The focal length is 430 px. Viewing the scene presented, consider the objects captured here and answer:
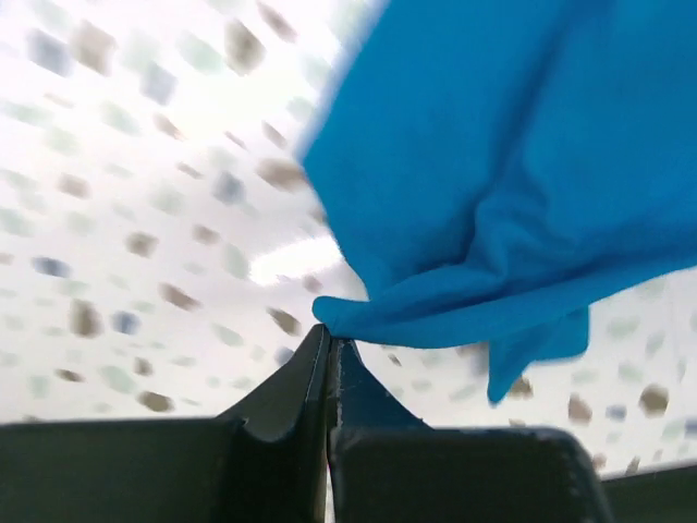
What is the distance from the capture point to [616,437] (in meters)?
0.248

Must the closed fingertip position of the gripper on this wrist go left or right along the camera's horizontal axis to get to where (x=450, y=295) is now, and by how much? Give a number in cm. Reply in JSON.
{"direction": "right", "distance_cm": 5.3}

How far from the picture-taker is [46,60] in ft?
0.666

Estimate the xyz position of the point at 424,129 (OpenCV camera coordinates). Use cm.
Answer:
(3.2, -6.3, 19.6)

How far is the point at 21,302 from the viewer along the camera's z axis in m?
0.254

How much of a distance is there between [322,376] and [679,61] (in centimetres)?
19.4

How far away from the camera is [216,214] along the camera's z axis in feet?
0.731

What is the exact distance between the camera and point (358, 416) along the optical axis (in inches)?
2.92

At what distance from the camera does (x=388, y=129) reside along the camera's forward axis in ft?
0.650

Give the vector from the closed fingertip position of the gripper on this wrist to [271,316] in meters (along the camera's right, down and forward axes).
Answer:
(-0.039, 0.005, 0.093)

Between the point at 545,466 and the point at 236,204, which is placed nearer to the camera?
the point at 545,466

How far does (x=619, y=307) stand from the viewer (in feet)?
0.722

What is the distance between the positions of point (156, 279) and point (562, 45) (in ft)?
0.763

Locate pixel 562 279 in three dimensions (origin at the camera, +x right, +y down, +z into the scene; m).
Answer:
(0.100, 0.007, 0.203)

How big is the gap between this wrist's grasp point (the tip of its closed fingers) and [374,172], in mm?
91

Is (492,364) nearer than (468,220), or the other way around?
(468,220)

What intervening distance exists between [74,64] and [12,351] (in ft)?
0.606

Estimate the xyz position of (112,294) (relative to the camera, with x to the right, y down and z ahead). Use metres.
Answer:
(-0.142, 0.017, 0.246)

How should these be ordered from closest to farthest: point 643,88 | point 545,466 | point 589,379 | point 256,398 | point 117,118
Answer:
point 545,466 < point 256,398 < point 643,88 < point 117,118 < point 589,379

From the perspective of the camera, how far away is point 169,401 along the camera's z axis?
0.886 feet

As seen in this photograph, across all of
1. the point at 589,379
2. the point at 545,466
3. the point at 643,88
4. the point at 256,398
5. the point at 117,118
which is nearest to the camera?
the point at 545,466

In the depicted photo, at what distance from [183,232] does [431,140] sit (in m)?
0.138

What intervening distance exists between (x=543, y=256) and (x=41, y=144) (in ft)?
0.850

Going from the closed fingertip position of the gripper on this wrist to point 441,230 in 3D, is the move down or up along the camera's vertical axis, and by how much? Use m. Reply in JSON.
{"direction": "up", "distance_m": 0.041}

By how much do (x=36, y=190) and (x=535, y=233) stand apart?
0.259 meters

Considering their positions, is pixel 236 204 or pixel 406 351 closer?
pixel 236 204

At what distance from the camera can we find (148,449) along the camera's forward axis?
0.032m
